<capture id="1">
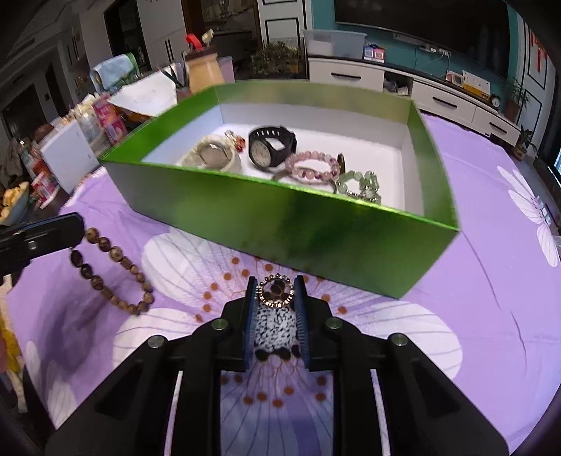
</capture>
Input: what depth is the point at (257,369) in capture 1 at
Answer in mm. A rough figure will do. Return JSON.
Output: {"result_mm": 106}
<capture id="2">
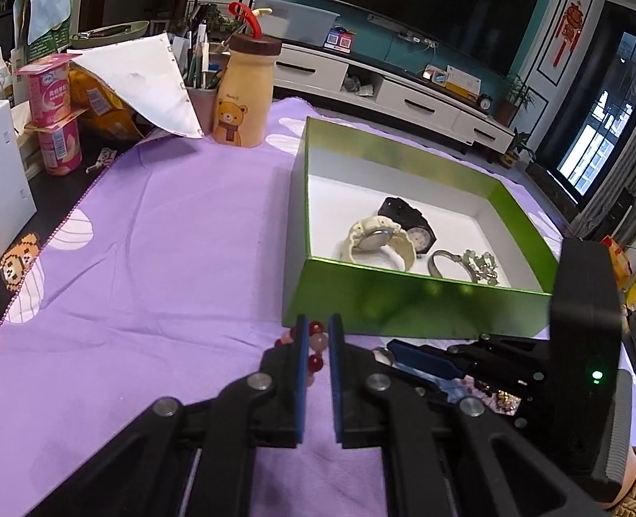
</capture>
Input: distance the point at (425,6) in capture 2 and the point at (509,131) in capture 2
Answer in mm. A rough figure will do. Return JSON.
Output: {"result_mm": 1157}
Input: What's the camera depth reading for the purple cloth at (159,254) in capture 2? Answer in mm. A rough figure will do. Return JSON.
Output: {"result_mm": 216}
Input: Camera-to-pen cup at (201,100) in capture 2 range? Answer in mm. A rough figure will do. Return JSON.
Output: {"result_mm": 316}
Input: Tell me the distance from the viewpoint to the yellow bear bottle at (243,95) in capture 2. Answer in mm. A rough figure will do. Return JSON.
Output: {"result_mm": 308}
